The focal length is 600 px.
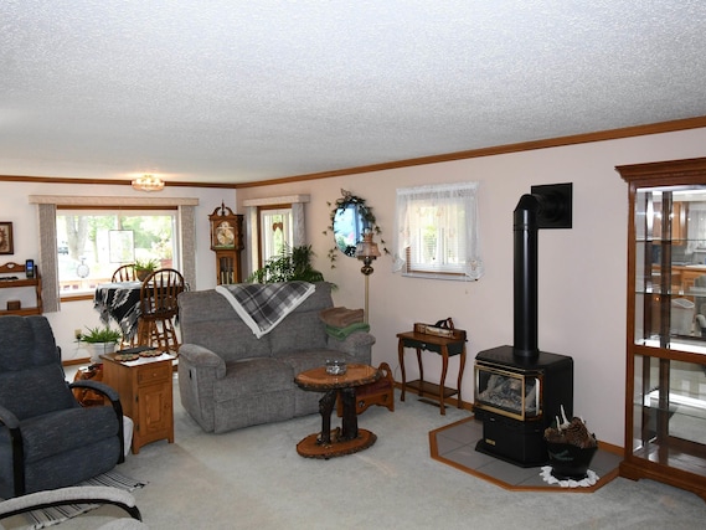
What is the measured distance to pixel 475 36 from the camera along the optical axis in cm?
204

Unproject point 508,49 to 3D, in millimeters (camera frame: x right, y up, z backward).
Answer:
(571, 795, -2192)

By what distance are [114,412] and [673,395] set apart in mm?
3613

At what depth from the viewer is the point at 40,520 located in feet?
11.0

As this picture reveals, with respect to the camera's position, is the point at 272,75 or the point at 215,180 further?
the point at 215,180

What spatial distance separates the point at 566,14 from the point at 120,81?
1838 millimetres

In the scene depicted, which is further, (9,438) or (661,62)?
(9,438)

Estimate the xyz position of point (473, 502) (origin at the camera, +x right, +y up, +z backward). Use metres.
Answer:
(0.72, -1.42, -3.56)

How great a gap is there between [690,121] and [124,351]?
4380 mm

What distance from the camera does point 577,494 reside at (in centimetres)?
364

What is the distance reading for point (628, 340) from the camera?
3.83 metres

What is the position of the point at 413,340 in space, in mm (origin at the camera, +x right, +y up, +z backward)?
(553, -688, -5419)

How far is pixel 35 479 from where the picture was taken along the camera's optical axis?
353 centimetres

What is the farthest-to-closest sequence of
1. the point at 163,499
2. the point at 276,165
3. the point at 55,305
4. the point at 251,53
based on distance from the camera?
the point at 55,305
the point at 276,165
the point at 163,499
the point at 251,53

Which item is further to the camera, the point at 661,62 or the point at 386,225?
the point at 386,225

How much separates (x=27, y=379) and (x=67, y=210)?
4.02m

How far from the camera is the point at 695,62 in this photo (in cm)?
241

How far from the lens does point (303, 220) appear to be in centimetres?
726

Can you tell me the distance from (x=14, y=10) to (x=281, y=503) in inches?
114

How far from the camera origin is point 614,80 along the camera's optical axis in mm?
2679

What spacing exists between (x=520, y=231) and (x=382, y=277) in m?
2.19

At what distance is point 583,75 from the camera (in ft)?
8.49

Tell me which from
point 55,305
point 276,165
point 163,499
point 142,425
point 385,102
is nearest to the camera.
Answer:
point 385,102
